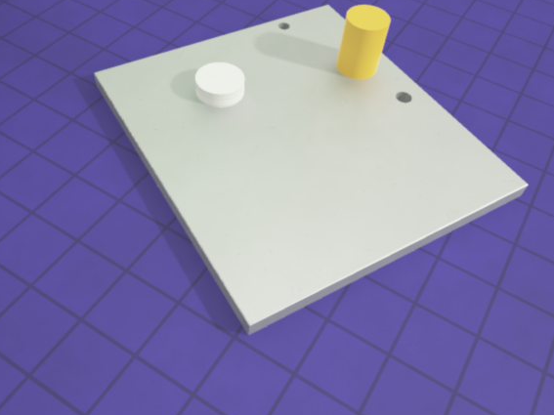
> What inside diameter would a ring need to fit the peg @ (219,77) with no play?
around 3.1 cm
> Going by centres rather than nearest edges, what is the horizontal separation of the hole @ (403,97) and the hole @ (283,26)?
around 10.5 cm
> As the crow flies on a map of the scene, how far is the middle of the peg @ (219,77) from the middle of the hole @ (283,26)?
around 8.6 cm
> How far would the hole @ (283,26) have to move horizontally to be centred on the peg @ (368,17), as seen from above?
around 6.5 cm
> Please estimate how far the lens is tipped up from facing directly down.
around 39°
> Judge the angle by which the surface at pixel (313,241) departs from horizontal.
around 0°
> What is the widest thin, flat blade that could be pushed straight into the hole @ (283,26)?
around 0.9 cm
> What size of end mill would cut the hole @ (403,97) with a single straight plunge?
around 1.1 cm
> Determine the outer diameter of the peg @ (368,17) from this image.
around 2.8 cm
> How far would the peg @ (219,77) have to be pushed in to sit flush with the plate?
around 1.0 cm
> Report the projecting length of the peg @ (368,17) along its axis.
around 3.7 cm
